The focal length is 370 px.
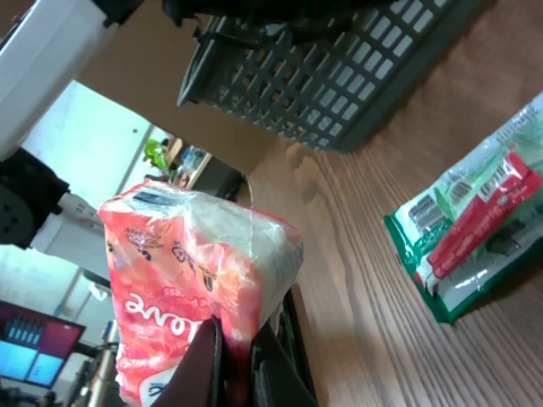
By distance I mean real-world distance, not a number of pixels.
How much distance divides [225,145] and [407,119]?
0.54m

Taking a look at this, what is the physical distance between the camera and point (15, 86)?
0.31m

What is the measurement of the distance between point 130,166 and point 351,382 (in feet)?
8.84

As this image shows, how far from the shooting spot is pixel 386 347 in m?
0.39

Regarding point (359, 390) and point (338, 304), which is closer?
point (359, 390)

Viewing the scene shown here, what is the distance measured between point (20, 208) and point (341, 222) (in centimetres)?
40.6

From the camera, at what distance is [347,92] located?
53.9 centimetres

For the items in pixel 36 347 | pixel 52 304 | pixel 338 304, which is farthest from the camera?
pixel 52 304

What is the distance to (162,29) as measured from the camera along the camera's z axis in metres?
0.76

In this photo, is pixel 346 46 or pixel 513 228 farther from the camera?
pixel 346 46

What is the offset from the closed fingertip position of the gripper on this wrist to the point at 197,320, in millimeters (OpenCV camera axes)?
(-11, -3, 4)

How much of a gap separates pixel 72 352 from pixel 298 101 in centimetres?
154.0

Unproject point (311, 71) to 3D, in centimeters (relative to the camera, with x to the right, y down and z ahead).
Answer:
(5.4, -18.0, 50.6)

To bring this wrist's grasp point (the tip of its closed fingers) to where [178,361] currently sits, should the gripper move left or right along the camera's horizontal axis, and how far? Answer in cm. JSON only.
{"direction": "left", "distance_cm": 1.8}

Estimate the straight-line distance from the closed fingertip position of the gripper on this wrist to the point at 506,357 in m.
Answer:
0.29

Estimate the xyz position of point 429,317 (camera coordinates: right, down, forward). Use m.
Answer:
(0.150, 0.109, 0.365)

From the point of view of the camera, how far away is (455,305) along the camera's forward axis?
13.37 inches

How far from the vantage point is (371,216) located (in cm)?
49.9

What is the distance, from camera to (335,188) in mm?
604

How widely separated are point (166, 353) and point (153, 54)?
32.08 inches

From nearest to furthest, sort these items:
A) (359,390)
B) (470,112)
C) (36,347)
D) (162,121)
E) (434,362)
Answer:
(434,362)
(359,390)
(470,112)
(162,121)
(36,347)

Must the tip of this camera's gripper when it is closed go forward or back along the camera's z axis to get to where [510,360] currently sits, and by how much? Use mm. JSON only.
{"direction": "forward", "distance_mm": 199}

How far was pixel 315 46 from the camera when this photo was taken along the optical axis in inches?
19.06

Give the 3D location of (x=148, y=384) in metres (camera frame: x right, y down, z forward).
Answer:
(-0.037, 0.055, 0.107)

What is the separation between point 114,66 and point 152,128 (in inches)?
78.43

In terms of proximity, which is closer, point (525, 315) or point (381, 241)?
point (525, 315)

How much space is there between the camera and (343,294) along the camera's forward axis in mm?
480
